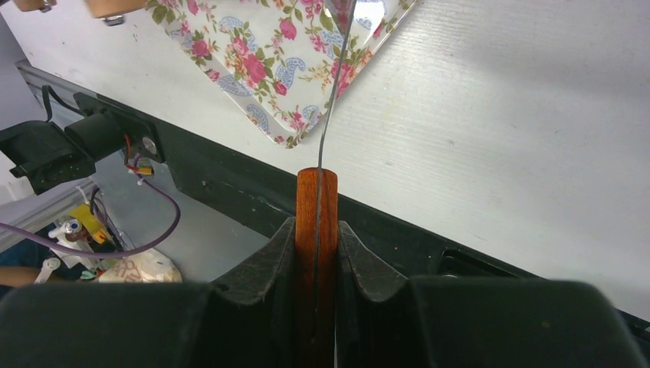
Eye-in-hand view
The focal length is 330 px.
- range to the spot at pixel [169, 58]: 362 millimetres
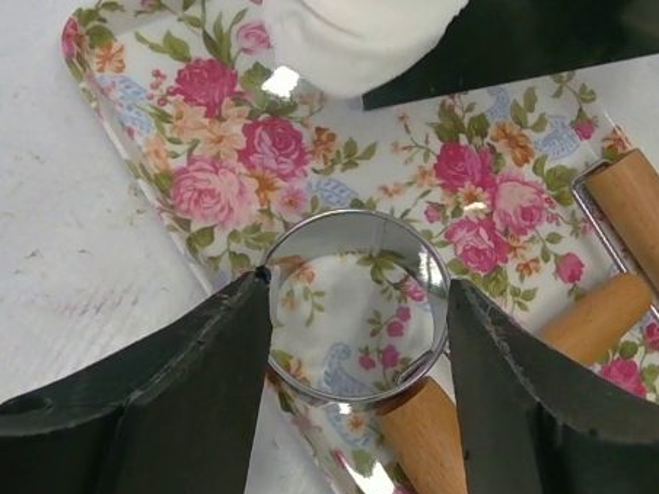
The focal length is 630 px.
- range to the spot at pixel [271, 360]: 245 millimetres
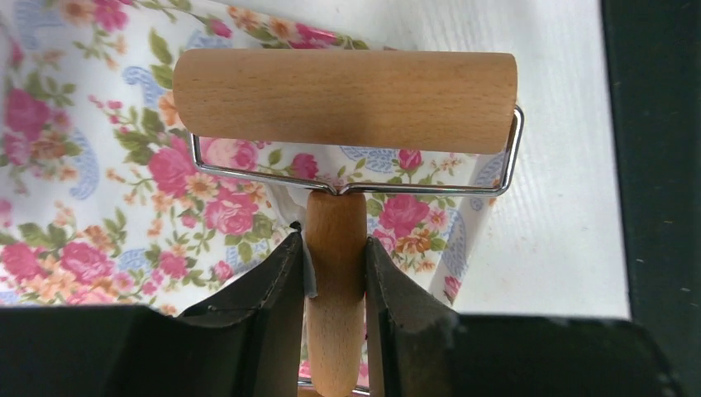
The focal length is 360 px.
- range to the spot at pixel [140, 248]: 203 millimetres
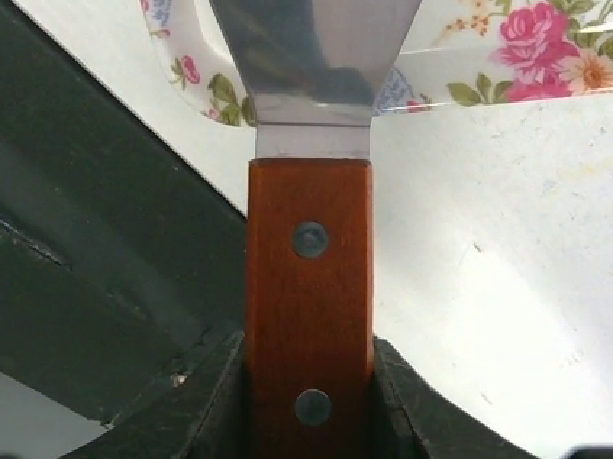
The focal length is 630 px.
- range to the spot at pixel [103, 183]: 208 millimetres
